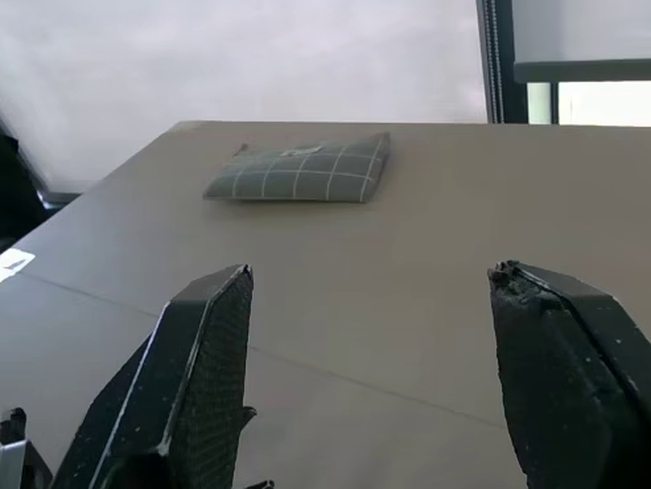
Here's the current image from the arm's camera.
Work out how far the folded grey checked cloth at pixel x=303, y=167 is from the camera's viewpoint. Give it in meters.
Its depth is about 0.591 meters.

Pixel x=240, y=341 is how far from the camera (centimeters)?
Close to 9.3 centimeters.

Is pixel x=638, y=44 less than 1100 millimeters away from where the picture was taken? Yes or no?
yes

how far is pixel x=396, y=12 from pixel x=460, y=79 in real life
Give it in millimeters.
I'd say 143 millimeters.

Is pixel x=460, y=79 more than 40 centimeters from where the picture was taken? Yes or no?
yes

